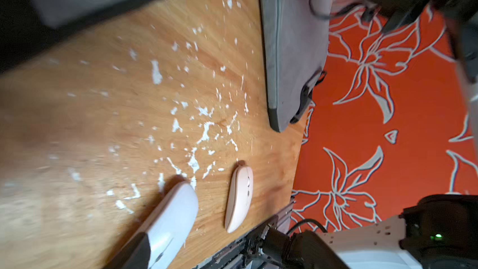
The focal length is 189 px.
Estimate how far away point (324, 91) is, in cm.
73.9
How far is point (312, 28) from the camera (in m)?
0.420
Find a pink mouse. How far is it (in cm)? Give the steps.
Location: (239, 198)
Endpoints: (234, 231), (245, 164)
Size in the image = √((245 − 234)² + (231 − 164)²) = 68 px
Actual size ≈ 11.1 cm
Depth = focal length × actual size ÷ size in the image = 189 × 11.1 ÷ 68 = 30.9 cm
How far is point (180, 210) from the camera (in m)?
0.202
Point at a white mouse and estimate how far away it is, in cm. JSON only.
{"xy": [173, 222], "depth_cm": 19.3}
